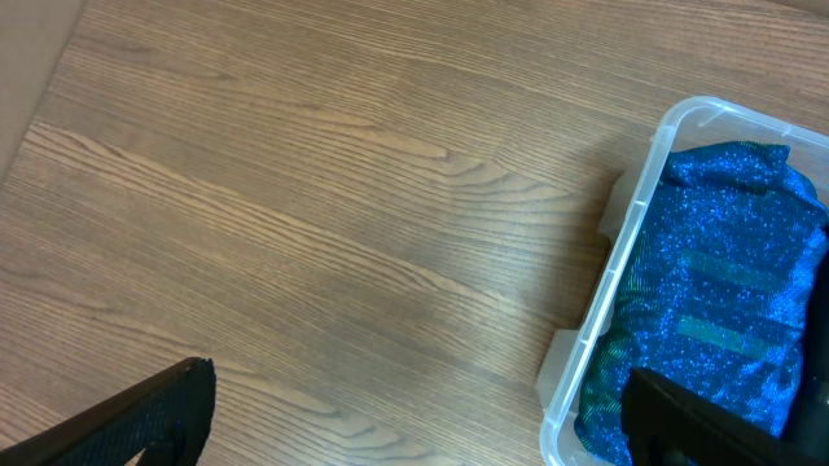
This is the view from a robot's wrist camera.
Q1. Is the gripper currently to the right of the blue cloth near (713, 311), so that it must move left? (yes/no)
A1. No

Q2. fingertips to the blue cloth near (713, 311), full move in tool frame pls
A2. 202 millimetres to the right, 99 millimetres down and 161 millimetres forward

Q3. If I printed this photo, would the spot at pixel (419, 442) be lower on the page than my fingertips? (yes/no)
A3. Yes

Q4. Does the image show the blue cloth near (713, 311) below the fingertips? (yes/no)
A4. No

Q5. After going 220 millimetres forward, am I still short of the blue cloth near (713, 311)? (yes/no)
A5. No

